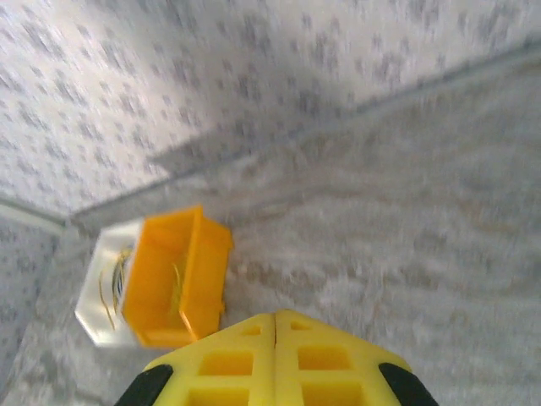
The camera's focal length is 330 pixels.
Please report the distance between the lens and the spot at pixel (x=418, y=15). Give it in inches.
13.9 inches
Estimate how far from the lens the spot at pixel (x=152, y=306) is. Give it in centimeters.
47.4 centimeters
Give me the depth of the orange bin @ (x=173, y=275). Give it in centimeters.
51.4 centimeters
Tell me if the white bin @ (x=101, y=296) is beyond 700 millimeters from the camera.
no
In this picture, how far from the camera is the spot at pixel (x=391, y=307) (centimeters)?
33.2 centimeters
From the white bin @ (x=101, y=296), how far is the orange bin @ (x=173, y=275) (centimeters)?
13.2 centimeters
